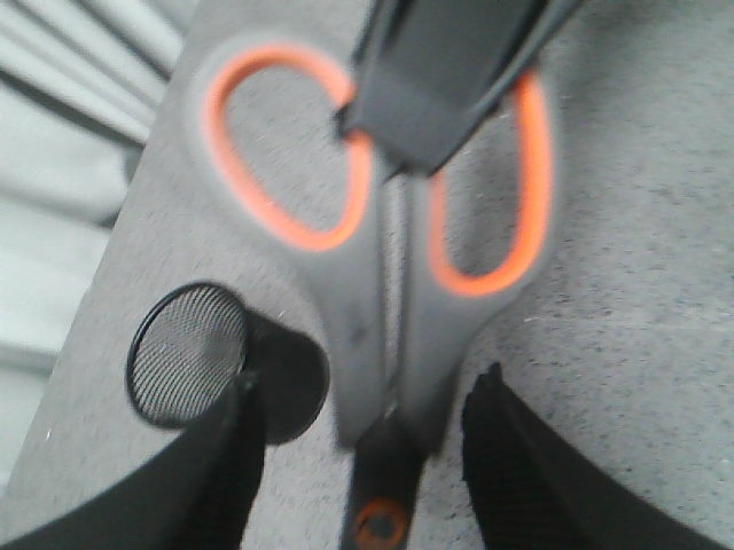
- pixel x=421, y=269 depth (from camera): 4.2in
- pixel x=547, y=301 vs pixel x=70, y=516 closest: pixel x=70, y=516
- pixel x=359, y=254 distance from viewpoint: 4.3in
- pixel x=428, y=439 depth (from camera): 4.6in
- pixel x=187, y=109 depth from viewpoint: 23.2in
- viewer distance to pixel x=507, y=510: 3.5in
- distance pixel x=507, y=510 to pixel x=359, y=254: 2.0in
